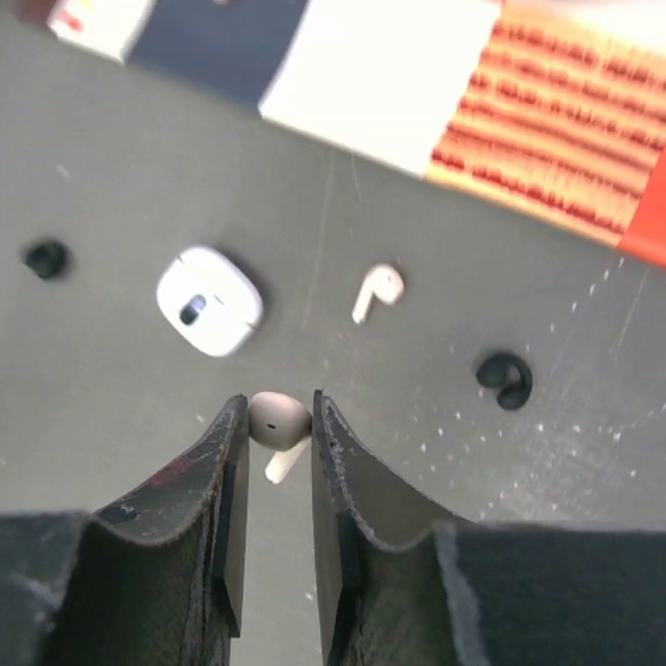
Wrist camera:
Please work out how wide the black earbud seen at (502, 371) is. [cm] Around 1.8 centimeters across.
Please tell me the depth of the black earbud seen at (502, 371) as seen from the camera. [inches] About 10.0 inches from the camera.
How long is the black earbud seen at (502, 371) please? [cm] Approximately 2.6 centimeters.
